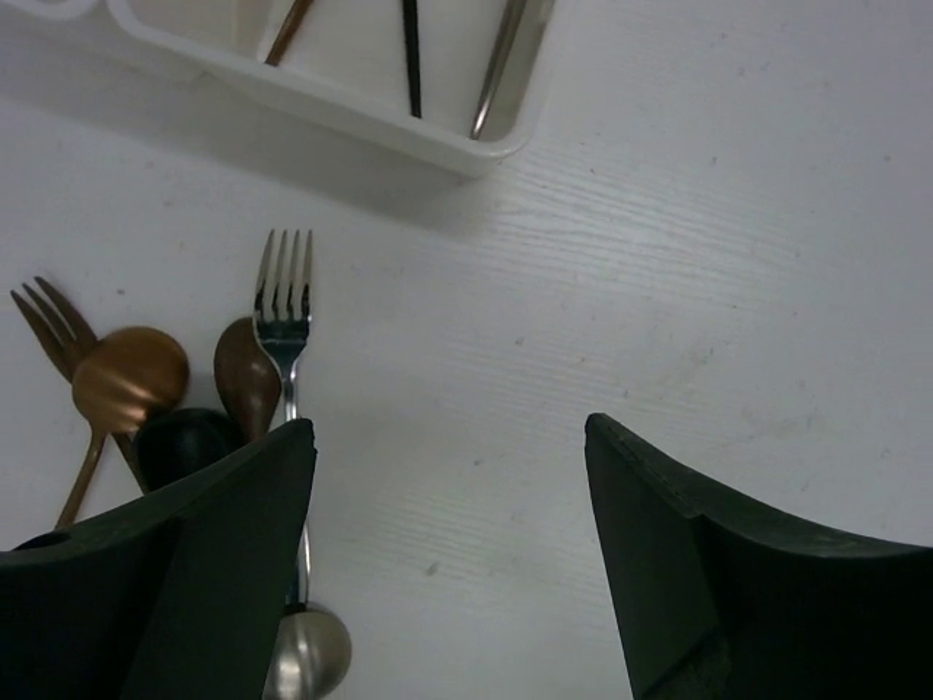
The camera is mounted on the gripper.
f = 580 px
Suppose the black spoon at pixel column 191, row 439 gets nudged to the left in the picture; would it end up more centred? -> no
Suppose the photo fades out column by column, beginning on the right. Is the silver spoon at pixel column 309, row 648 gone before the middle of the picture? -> no
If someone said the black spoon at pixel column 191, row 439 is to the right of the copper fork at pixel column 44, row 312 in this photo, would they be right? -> yes
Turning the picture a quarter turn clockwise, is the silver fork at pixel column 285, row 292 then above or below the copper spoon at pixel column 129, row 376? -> below
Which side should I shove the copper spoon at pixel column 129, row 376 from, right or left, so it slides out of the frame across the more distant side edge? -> left
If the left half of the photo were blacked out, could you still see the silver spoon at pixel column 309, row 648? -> no
